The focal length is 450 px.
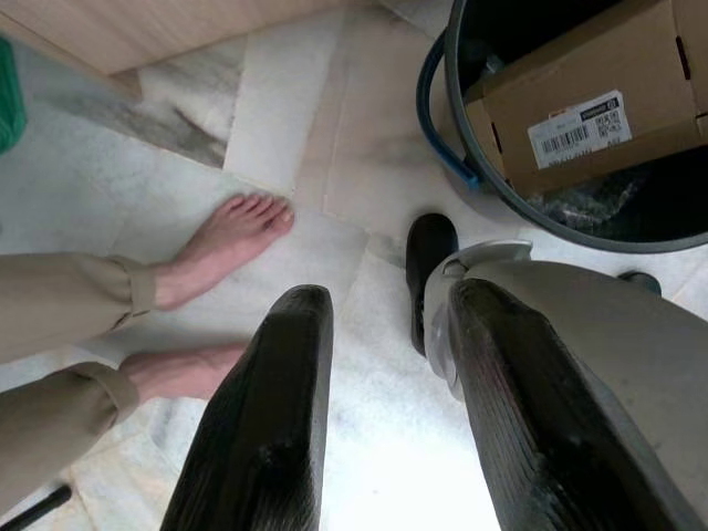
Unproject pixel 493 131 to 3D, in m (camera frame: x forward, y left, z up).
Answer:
(0.524, -0.159, 0.155)

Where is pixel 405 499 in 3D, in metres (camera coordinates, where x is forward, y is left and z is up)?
(0.644, -0.069, -0.341)

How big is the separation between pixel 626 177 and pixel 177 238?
0.583 meters

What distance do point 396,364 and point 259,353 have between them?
0.588 metres

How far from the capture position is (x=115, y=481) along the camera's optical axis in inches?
27.13

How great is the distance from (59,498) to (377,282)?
594 mm

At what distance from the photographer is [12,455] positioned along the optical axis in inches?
16.32

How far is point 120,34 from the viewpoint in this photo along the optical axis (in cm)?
48.7

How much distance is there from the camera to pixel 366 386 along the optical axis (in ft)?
2.108

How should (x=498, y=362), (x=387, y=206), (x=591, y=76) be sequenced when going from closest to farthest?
(x=498, y=362) < (x=591, y=76) < (x=387, y=206)

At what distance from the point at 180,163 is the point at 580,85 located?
20.64 inches

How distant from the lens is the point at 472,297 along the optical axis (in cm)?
8.8

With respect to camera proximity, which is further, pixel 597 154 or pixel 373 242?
pixel 373 242

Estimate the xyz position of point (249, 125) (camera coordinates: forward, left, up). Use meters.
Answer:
(0.643, 0.156, 0.198)

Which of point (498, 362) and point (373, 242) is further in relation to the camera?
point (373, 242)

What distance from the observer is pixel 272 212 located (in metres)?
0.626

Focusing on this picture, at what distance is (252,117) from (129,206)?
0.741 ft

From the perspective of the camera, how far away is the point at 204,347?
64.6 centimetres

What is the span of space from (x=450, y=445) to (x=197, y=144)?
0.566 m

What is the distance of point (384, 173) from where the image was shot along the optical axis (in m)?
0.630

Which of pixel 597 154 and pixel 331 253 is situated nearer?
pixel 597 154

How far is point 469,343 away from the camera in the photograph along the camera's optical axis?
8.4cm

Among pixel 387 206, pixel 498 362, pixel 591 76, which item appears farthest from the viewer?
pixel 387 206
